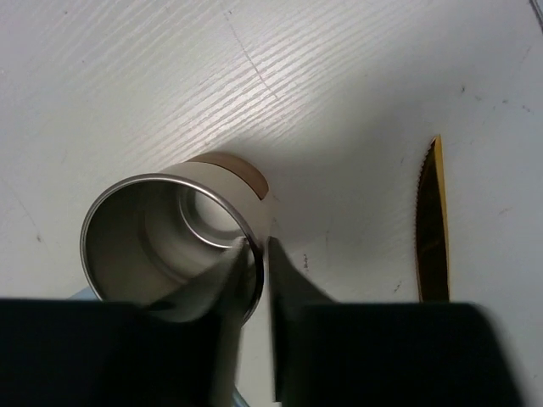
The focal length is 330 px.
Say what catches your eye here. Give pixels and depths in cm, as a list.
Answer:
- cup [145,229]: 18.0 cm
- knife [433,229]: 19.8 cm

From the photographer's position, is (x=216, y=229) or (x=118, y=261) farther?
(x=216, y=229)

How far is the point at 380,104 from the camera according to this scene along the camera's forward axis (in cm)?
18.1

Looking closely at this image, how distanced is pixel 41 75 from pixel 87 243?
0.133 metres

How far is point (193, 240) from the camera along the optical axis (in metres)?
0.205

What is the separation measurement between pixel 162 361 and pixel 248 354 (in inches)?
8.87

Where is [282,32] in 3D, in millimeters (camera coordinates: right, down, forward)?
(6, -94, 177)

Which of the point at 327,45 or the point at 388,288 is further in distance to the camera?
the point at 388,288

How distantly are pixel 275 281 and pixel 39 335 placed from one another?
7.0 centimetres

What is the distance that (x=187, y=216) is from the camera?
20.7 centimetres

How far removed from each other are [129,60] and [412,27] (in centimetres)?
15.8

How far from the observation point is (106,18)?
18.8 cm

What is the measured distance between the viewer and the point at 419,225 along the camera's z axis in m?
0.199

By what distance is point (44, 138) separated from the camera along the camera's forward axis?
8.52 inches

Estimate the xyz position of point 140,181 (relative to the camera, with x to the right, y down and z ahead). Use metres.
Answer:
(-0.053, -0.011, 0.134)

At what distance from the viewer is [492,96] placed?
0.564ft

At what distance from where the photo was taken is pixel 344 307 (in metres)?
0.034

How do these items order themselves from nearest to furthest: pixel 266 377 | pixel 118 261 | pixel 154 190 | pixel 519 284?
pixel 118 261 → pixel 154 190 → pixel 519 284 → pixel 266 377
